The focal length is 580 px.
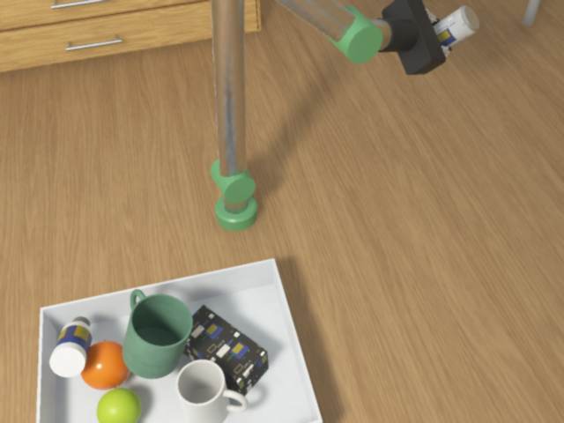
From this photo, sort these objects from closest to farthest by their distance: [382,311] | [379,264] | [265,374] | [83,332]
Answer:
[83,332] < [265,374] < [382,311] < [379,264]

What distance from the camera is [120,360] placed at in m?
0.906

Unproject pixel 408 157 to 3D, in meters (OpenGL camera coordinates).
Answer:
(0.281, 0.121, -1.289)

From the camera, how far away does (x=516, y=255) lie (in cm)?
110.5

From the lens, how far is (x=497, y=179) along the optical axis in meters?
1.238

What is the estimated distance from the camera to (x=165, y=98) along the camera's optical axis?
4.760 ft

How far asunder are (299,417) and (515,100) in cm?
95.0

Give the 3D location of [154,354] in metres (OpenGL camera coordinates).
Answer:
(-0.183, -0.206, -0.832)

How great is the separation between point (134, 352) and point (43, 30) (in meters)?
0.994

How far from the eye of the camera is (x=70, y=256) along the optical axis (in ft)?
3.703

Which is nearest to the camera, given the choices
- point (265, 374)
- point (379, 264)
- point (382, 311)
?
point (265, 374)

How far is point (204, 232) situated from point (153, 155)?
0.865 ft

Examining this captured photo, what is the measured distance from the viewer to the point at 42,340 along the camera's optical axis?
0.929m

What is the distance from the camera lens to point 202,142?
1.339 meters

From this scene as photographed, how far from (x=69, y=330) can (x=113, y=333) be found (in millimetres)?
129

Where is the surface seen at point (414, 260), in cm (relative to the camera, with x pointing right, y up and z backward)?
(25.2, -9.3, -110.3)

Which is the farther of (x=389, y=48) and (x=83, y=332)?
(x=389, y=48)

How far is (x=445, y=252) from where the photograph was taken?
1113 mm

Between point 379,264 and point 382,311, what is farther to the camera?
point 379,264

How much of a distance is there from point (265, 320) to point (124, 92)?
0.765 metres

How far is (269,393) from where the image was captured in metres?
0.933

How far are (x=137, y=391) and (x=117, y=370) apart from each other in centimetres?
6.4
